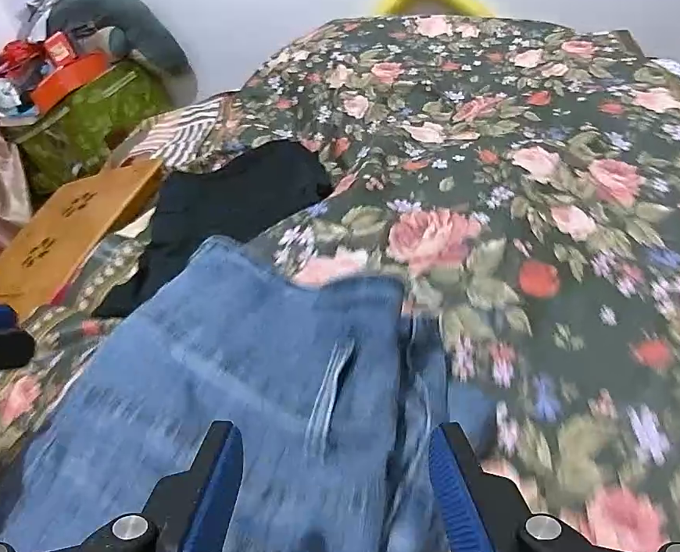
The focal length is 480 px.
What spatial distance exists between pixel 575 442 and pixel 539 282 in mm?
110

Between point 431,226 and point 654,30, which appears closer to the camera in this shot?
point 431,226

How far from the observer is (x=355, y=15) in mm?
1406

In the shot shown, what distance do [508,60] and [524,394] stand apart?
0.50 m

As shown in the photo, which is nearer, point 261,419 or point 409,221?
point 261,419

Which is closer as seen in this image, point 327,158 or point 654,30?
point 327,158

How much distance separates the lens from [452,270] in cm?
31.2

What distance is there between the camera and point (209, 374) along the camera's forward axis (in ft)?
0.68

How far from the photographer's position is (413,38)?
0.66 m

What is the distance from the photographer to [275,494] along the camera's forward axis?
0.16 metres

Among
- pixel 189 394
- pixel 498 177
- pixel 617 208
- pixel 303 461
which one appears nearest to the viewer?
pixel 303 461

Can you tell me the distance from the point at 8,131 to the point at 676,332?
197.9cm

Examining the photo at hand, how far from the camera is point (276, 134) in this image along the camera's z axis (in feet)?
2.22

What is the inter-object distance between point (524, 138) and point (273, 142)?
0.34 metres

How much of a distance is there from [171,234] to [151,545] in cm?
50.9

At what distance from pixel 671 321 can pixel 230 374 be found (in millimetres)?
258

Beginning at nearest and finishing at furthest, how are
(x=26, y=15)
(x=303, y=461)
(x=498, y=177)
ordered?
(x=303, y=461)
(x=498, y=177)
(x=26, y=15)

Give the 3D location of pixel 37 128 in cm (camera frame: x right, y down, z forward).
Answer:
(-105.9, -54.7, 141.0)

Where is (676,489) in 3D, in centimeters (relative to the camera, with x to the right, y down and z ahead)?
(17.1, 10.3, 18.1)

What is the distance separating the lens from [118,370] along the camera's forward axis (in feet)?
0.68

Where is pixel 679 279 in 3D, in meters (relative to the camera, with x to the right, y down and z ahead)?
(0.226, -0.003, 0.263)

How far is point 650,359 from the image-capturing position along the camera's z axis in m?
0.24

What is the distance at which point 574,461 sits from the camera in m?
0.21
